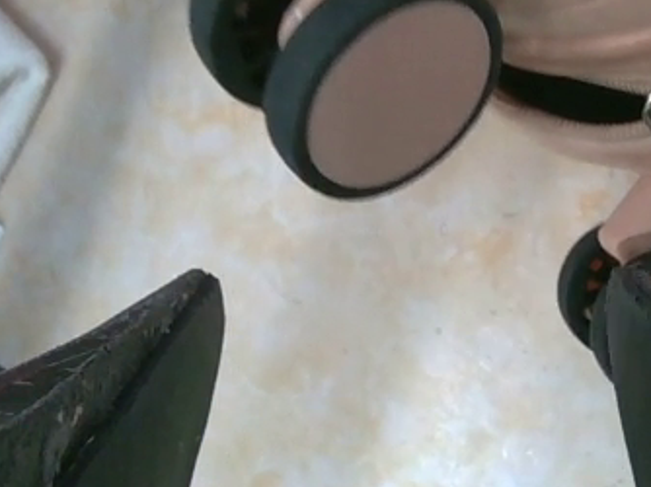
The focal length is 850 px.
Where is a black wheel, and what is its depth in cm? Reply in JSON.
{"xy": [587, 269], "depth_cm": 29.4}
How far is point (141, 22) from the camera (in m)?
0.556
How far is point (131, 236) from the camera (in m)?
0.508
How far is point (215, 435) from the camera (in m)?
0.434
